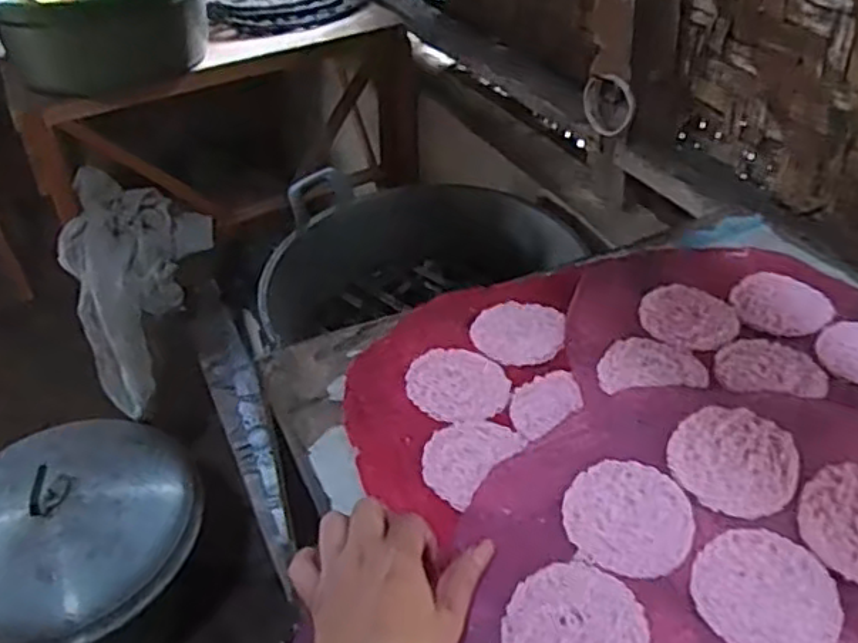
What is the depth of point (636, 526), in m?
0.50
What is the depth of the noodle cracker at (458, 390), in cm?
62.6
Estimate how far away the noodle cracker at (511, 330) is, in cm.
67.6
